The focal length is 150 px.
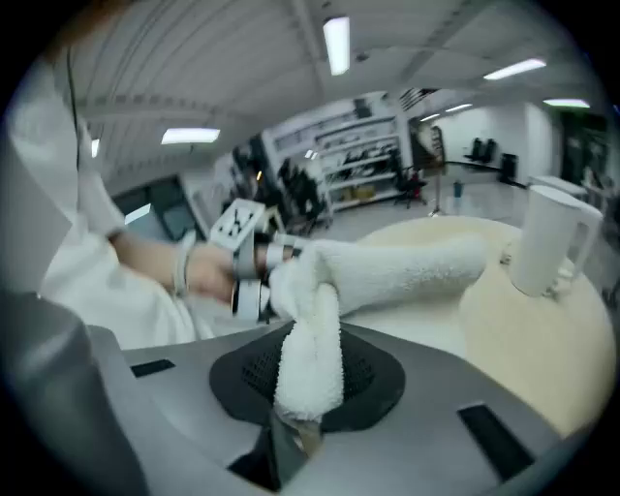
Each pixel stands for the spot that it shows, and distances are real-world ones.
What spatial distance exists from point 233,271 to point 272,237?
0.225ft

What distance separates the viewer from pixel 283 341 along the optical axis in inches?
3.36

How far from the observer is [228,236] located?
0.611 feet

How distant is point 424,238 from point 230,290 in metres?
0.668

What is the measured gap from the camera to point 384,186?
9.979ft

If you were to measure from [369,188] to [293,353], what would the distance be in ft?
11.690

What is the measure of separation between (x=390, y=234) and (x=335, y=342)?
2.136ft

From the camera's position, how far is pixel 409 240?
541 millimetres

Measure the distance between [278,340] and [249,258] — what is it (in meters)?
0.116

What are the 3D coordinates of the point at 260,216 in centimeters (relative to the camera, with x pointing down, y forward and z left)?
(-4.4, 19.4, 7.2)

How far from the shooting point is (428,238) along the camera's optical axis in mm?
502

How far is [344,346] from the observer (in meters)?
0.079

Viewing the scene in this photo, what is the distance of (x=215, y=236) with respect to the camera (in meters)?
0.190

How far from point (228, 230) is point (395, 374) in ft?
0.742

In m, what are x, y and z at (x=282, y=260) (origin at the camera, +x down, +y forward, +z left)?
(0.015, 0.184, 0.038)

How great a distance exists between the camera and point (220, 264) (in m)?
0.176

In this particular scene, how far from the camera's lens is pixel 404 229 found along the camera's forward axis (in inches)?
24.40

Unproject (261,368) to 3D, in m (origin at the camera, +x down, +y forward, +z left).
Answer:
(0.064, 0.063, 0.027)
